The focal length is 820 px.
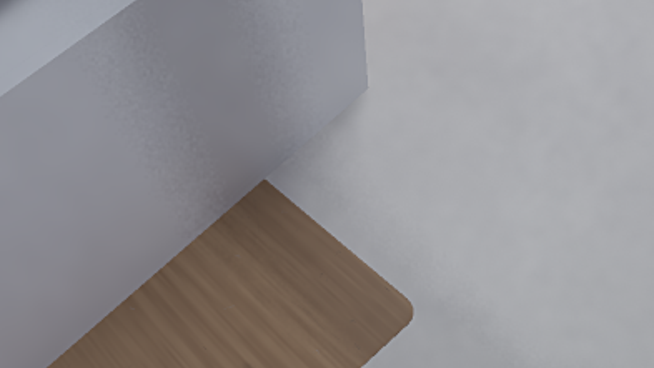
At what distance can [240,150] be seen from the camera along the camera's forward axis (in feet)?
1.522

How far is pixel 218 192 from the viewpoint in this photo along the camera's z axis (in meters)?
0.470

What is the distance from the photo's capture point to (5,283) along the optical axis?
0.376m

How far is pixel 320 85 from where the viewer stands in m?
0.491

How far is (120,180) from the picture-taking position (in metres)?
0.399

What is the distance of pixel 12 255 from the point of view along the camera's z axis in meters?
0.369

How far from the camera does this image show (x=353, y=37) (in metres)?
0.491

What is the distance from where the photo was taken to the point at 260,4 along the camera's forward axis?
1.341 ft
